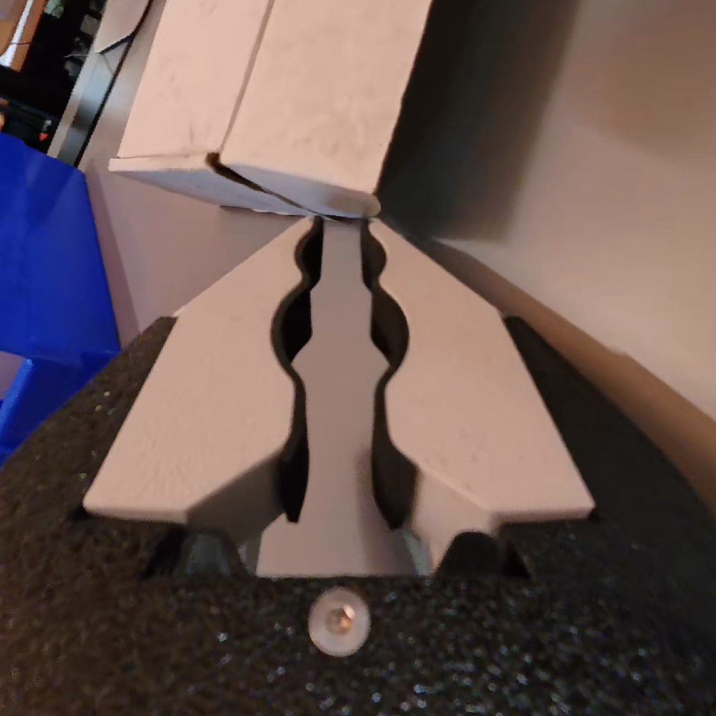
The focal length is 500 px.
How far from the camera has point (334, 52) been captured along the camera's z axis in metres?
0.12

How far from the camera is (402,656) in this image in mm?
53

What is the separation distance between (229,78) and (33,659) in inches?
5.61

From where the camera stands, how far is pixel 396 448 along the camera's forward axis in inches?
2.96

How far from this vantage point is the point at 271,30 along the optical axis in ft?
0.42

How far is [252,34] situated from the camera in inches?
5.21

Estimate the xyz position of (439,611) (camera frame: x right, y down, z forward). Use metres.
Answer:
(0.008, 0.024, 0.056)

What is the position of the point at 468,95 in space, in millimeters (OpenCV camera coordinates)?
(34, -80, 142)

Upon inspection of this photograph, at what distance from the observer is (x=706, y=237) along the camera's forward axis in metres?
0.10

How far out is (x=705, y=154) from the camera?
9.9cm

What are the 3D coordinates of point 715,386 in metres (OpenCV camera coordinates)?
(0.065, 0.004, 0.096)

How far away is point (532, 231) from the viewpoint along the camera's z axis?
124 mm

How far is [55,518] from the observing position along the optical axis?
0.217 ft
